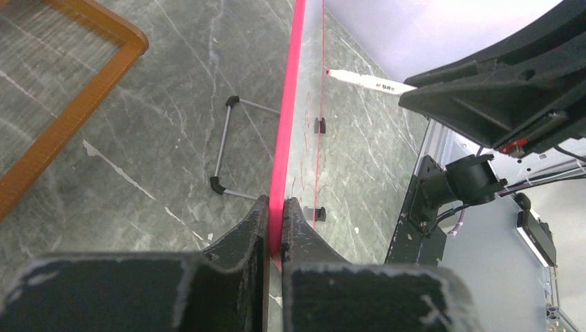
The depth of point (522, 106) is 20.4 cm.
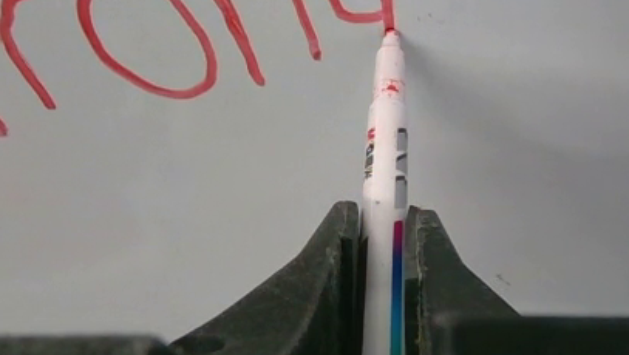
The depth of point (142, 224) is 23.4 cm.
